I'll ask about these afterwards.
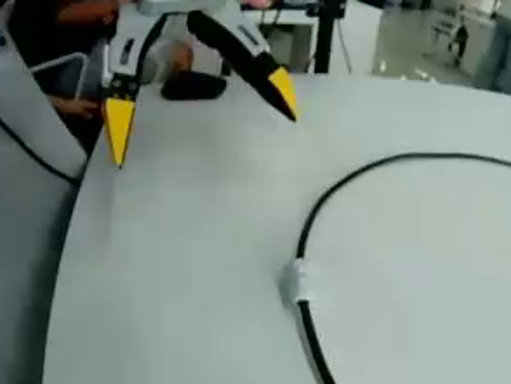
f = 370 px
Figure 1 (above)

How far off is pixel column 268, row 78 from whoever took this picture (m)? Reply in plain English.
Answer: I'd estimate 0.315 meters.
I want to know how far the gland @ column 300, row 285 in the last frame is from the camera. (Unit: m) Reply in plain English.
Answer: The gland @ column 300, row 285 in the last frame sits about 0.244 meters away.
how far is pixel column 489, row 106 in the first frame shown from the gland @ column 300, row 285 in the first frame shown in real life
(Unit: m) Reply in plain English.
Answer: Around 0.669 meters.
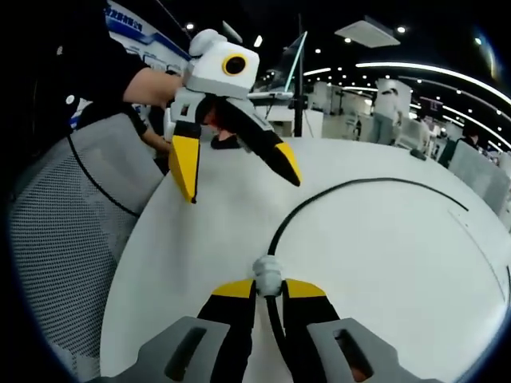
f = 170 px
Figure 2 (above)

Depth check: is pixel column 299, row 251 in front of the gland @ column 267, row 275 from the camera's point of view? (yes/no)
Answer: No
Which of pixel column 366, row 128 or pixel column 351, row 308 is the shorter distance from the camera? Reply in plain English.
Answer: pixel column 351, row 308
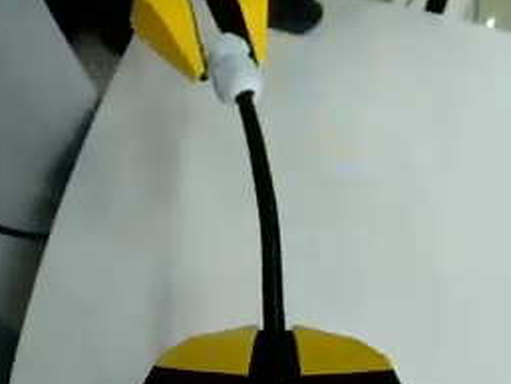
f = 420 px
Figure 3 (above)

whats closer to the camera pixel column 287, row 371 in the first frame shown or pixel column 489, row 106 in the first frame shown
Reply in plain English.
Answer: It's pixel column 287, row 371 in the first frame shown.
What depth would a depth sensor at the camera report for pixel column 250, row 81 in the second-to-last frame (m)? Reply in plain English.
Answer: I'd estimate 0.157 meters.
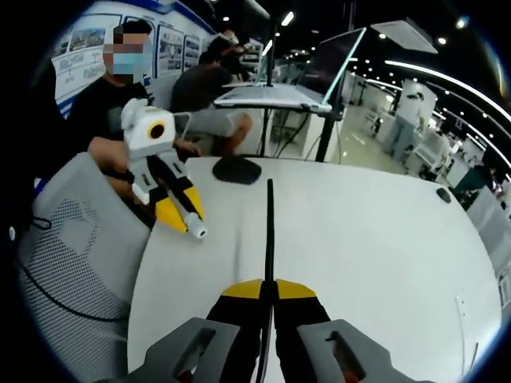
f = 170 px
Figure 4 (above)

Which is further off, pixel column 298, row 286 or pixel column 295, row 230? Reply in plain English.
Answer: It would be pixel column 295, row 230.
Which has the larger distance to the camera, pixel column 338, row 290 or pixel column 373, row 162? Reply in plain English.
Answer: Probably pixel column 373, row 162.
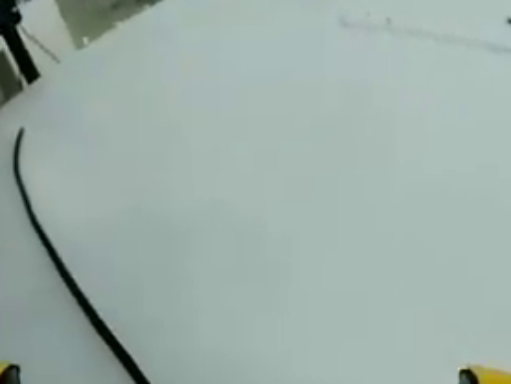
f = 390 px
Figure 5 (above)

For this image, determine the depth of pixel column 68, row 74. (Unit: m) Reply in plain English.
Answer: 0.549 meters, roughly.
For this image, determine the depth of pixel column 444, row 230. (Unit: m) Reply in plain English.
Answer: Looks like 0.216 meters.
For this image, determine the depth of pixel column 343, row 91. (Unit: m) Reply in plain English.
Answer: About 0.347 meters from the camera.
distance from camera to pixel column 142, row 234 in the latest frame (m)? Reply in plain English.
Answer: 0.262 meters.
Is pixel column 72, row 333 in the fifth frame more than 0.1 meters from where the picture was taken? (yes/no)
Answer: Yes
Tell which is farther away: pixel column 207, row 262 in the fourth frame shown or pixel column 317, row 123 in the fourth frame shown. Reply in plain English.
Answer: It would be pixel column 317, row 123 in the fourth frame shown.
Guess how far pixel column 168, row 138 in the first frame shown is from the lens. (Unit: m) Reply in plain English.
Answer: It's roughly 0.428 meters from the lens.
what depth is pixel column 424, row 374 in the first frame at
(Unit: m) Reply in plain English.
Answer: 0.189 meters from the camera.
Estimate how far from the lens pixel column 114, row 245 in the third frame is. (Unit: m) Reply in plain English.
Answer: Roughly 0.238 meters from the viewpoint.
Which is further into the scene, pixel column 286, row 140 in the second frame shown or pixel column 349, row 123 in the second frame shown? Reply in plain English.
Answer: Pixel column 349, row 123 in the second frame shown sits farther back.
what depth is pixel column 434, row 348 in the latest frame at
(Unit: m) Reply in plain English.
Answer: I'd say 0.166 meters.
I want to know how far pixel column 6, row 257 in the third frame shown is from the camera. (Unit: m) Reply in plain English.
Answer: Roughly 0.217 meters.
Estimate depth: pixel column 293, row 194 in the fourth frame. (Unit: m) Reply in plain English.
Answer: It's roughly 0.318 meters from the lens.
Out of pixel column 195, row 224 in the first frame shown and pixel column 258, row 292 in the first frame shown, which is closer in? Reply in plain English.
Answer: Pixel column 258, row 292 in the first frame shown is nearer the lens.
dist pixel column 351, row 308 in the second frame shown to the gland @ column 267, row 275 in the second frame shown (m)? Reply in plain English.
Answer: roughly 0.085 meters
